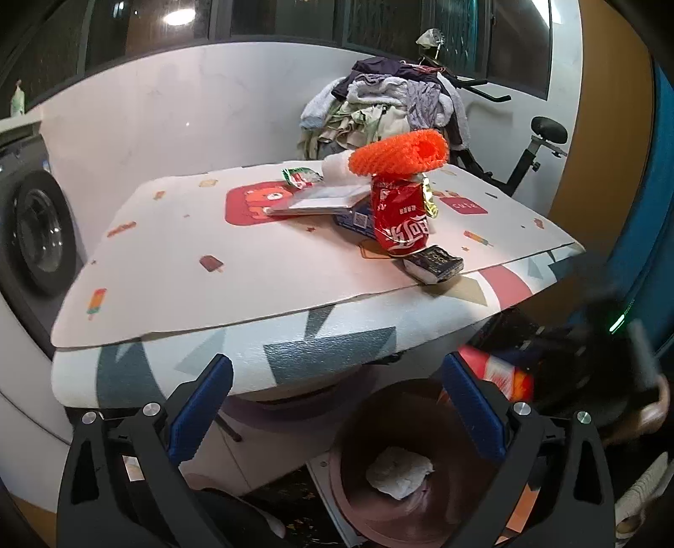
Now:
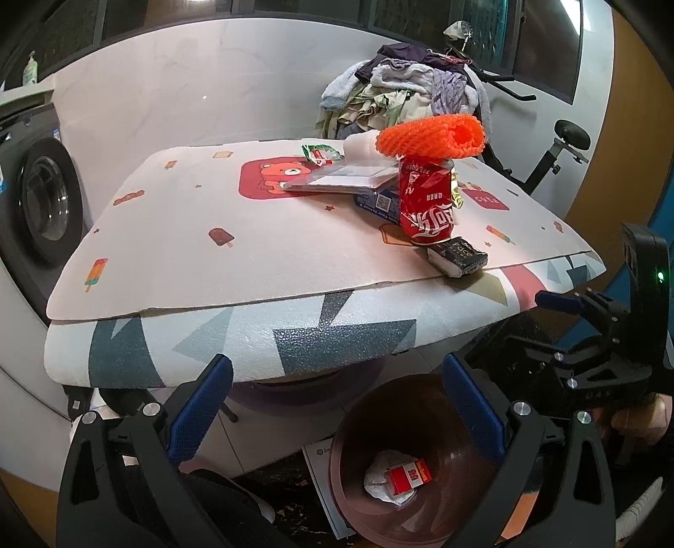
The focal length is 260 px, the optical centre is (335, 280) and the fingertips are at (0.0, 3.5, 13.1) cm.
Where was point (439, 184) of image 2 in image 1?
[411, 197]
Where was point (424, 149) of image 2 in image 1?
[391, 167]
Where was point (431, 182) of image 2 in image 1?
[403, 196]
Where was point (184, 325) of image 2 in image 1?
[183, 346]
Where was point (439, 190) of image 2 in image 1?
[411, 203]
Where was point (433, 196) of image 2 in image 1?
[406, 209]
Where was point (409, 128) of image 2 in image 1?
[376, 148]
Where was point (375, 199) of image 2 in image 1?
[353, 217]
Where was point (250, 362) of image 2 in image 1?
[245, 376]
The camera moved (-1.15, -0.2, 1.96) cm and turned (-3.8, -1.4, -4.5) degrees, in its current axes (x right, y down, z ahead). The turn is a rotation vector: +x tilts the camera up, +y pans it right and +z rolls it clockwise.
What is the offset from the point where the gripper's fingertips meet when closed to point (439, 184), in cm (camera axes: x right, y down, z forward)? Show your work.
In image 1: (411, 197)
Lens distortion: too large to triangulate
Depth ≈ 23.6 cm
Right of the camera ≈ 10.7 cm
Down from the camera ≈ -9.7 cm
From the fingertips = (right, down, depth) − fingertips = (10.7, -9.7, 23.6) − (0.0, 3.5, 13.1) = (10.7, -13.2, 10.5) cm
Would closing now pinch that exact spot? no
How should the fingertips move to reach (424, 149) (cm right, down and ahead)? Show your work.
In image 1: (391, 167)
Lens distortion: too large to triangulate
Depth ≈ 19.1 cm
Right of the camera ≈ 7.6 cm
Down from the camera ≈ -11.1 cm
From the fingertips = (right, down, depth) − fingertips = (7.6, -11.1, 19.1) − (0.0, 3.5, 13.1) = (7.6, -14.6, 6.0) cm
Would closing now pinch that exact spot? no
